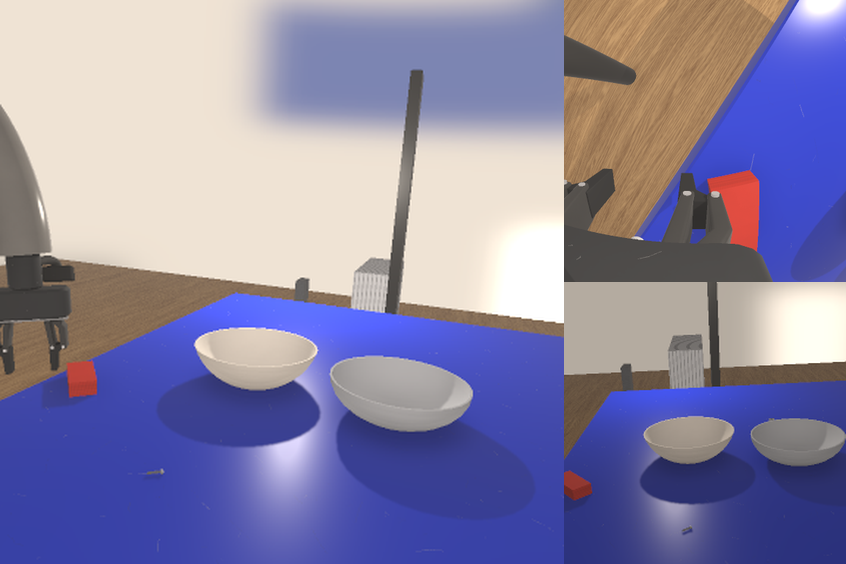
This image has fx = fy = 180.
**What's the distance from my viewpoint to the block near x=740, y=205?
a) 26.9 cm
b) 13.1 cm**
b)

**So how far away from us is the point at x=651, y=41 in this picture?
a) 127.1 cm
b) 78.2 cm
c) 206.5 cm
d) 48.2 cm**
b)

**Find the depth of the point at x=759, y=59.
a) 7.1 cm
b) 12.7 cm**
b)

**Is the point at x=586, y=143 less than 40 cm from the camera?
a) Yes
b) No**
b)

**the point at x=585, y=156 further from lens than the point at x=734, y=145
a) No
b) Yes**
b)

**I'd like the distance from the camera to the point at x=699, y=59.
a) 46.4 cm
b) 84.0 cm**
b)

